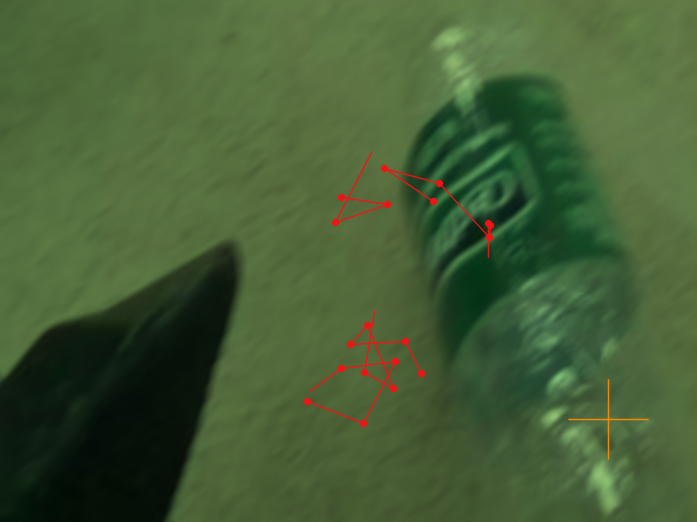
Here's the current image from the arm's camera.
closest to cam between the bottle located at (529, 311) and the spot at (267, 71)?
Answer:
Looks like the bottle located at (529, 311).
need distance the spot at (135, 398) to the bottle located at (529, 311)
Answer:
Roughly 10.8cm in a straight line.
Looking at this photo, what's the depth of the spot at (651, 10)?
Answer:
Approximately 32.6cm.
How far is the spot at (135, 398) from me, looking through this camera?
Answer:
Around 9.3cm.
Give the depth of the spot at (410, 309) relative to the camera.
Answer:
The spot at (410, 309) sits about 24.4cm away.
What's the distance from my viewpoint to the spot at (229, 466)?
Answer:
Somewhere near 21.7cm.
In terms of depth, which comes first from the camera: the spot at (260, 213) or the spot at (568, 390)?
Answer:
The spot at (568, 390), it seems.
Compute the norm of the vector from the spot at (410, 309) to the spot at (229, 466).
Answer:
About 7.0cm apart.
